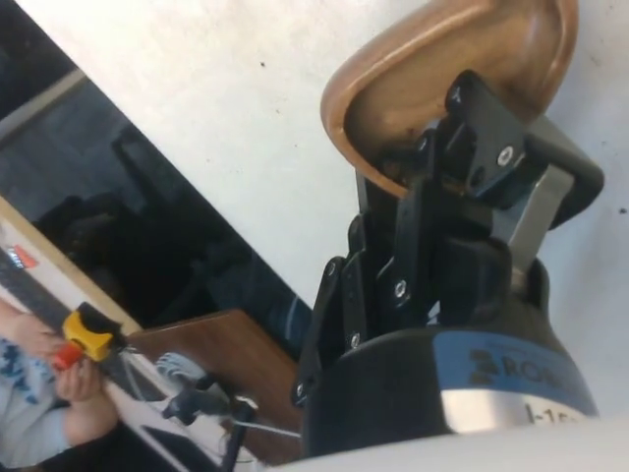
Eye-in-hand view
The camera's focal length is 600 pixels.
Q1. depth of pixel (44, 135)
(in feet)
A1. About 6.9ft

Q2. Distance to pixel (105, 246) exceeds distance to pixel (281, 69) by how much, in feet?
A2. About 3.0ft

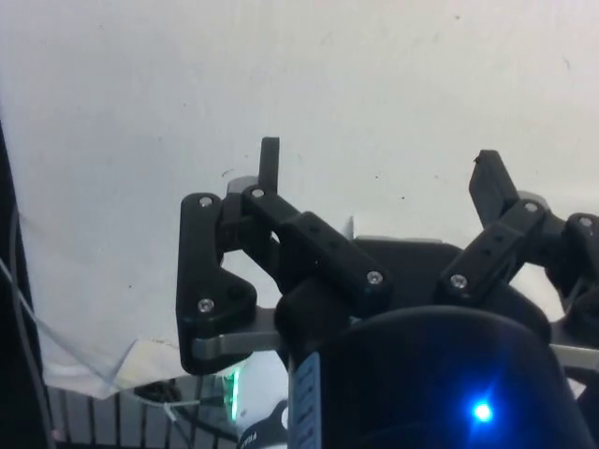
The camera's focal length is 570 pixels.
Q3. depth of the white cloth at pixel (282, 84)
(in feet)
A3. About 1.8ft

Q4. Distance to pixel (223, 430) exceeds distance to pixel (78, 296) by how much, in feet?
A4. About 0.7ft

